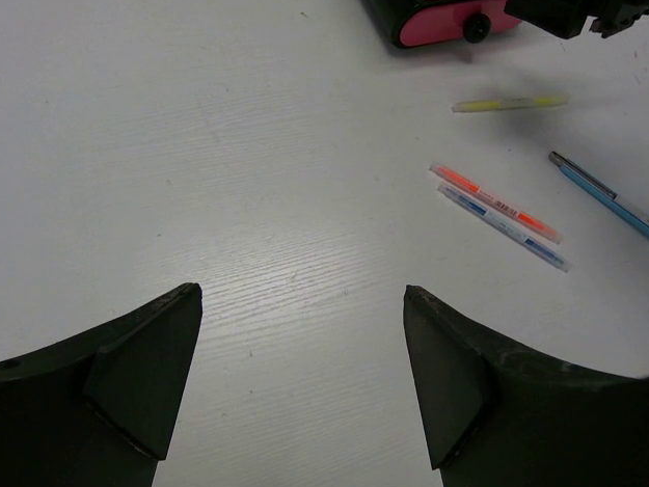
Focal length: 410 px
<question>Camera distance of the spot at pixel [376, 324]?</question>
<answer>~14.1 in.</answer>
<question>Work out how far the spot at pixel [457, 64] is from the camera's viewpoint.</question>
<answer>~18.9 in.</answer>
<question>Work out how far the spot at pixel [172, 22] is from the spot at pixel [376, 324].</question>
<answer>~15.1 in.</answer>
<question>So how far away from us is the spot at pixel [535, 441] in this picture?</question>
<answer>~2.4 in.</answer>
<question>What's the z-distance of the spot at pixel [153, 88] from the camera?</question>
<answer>~15.9 in.</answer>
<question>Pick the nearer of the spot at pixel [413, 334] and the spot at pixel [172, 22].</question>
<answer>The spot at pixel [413, 334].</answer>
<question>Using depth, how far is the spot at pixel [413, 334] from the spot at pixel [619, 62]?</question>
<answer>~23.1 in.</answer>
